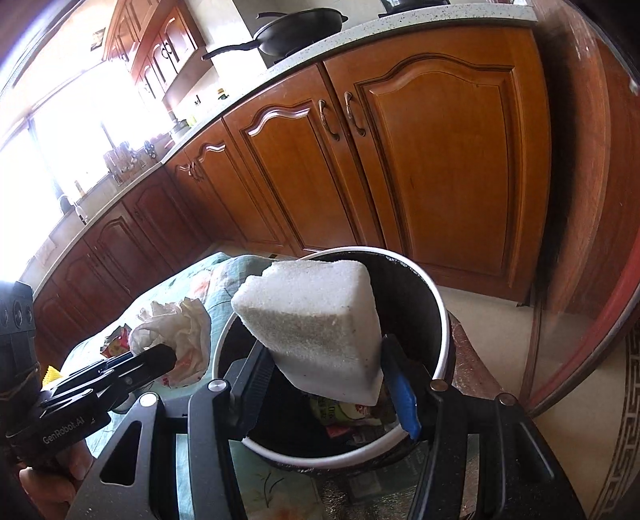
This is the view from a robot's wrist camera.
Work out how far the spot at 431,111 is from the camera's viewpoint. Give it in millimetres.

367 millimetres

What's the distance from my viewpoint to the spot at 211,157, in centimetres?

87.1 centimetres

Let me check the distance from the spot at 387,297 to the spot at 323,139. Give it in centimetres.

48.3 centimetres

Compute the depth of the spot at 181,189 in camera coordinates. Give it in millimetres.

1278 millimetres

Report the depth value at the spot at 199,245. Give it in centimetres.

151.1 centimetres

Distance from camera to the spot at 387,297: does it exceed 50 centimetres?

no

